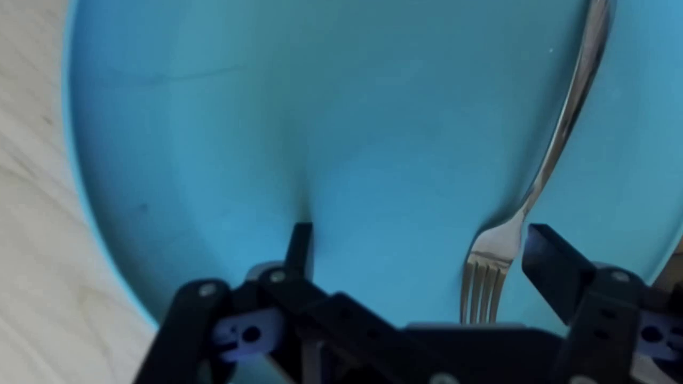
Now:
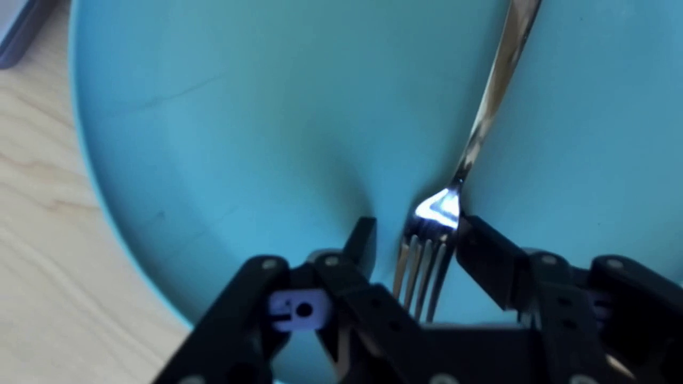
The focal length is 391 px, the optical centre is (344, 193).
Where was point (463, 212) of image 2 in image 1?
moved
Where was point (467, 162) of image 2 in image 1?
moved
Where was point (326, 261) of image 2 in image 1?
on the gripper
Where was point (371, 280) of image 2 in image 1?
on the gripper
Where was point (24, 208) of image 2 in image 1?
out of view
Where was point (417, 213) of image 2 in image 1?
moved
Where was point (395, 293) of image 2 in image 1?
on the gripper
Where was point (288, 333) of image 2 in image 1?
on the gripper
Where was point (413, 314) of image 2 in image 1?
on the gripper
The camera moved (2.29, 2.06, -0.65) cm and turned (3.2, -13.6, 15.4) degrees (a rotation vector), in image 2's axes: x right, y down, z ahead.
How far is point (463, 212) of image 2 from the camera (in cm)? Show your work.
Match in image 1: it moved, so can't triangulate
Depth: about 16.6 cm
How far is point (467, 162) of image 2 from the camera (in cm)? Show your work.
Match in image 1: it moved, so can't triangulate
Depth: about 16.3 cm
